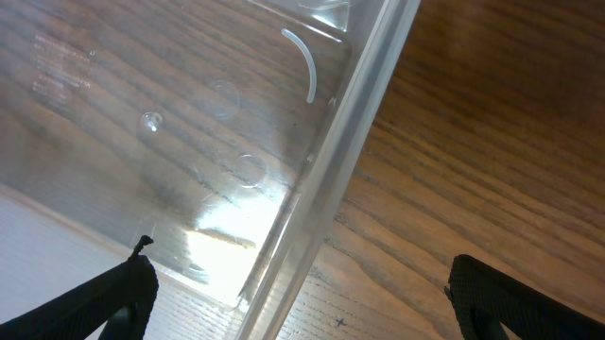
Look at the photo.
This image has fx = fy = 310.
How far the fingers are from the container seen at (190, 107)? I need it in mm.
around 115 millimetres
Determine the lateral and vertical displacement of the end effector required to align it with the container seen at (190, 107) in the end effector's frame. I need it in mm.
left by 60 millimetres, then up by 32 millimetres
